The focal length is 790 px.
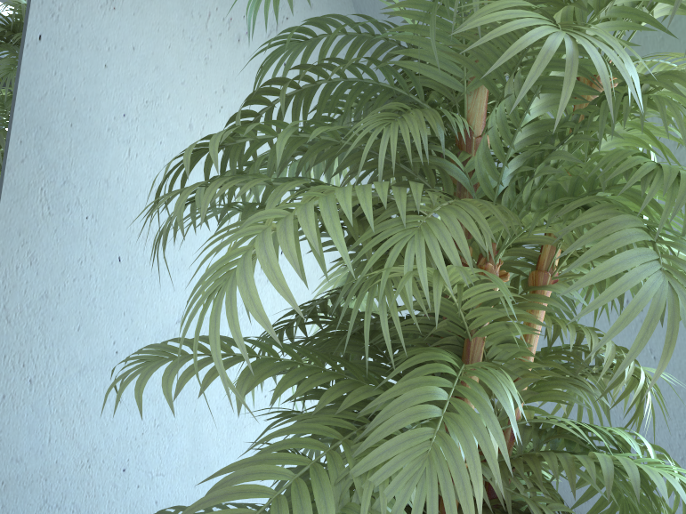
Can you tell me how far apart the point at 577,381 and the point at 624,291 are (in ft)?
1.84

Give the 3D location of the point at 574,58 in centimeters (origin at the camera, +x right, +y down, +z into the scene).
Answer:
(18, -16, 64)

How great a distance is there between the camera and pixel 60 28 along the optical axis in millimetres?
1722

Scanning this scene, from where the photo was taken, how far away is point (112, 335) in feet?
6.12

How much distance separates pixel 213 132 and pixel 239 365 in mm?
618

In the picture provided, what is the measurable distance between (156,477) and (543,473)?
43.2 inches

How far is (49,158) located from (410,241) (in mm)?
1220

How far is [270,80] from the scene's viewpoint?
1.08m

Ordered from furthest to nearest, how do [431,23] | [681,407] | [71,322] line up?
[681,407] > [71,322] > [431,23]

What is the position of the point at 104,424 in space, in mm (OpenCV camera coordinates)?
(-572, 403, 1876)

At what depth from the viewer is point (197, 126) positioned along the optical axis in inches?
76.6

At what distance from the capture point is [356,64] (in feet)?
3.57

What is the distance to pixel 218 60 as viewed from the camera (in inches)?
77.3

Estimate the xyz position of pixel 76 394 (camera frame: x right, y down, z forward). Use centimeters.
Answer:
(-62, 32, 183)

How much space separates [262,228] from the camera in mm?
731

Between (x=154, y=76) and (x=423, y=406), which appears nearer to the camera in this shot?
(x=423, y=406)

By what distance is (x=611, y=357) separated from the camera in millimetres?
1117

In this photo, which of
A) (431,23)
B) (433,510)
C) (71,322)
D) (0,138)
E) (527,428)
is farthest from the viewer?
(71,322)

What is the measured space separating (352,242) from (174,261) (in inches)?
39.0

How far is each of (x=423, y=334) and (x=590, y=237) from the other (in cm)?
36

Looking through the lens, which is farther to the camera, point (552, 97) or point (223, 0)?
point (223, 0)

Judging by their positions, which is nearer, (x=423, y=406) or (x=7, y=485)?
(x=423, y=406)

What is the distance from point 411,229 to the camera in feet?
2.58
